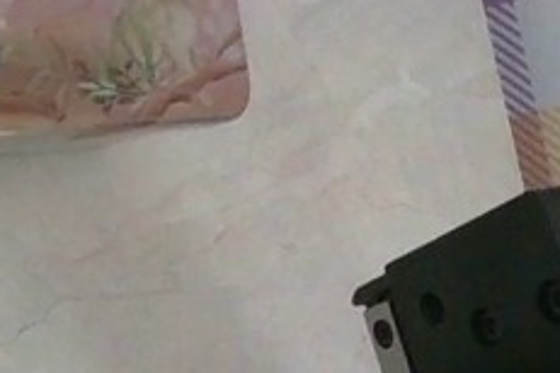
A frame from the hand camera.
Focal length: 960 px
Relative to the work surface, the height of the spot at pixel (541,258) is twenty-eight centimetres.
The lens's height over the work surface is thirty-five centimetres.
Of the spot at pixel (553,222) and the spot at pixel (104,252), the spot at pixel (553,222) is higher.
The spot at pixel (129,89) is nine centimetres above the work surface.
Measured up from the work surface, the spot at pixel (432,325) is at twenty-six centimetres.
